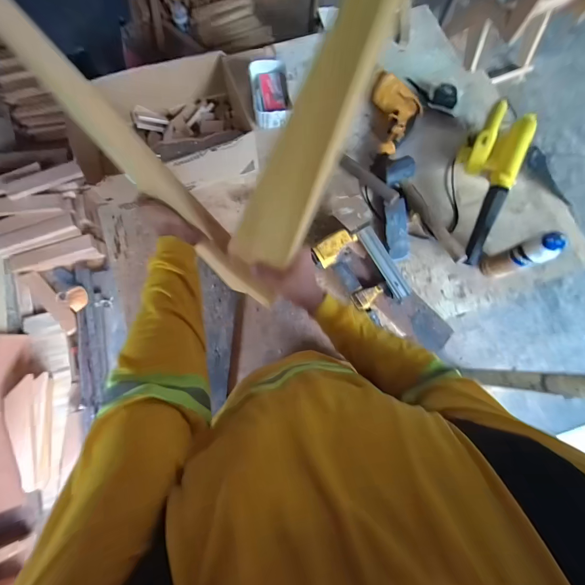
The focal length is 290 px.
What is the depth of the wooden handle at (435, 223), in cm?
75.7
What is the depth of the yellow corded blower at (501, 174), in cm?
74.9
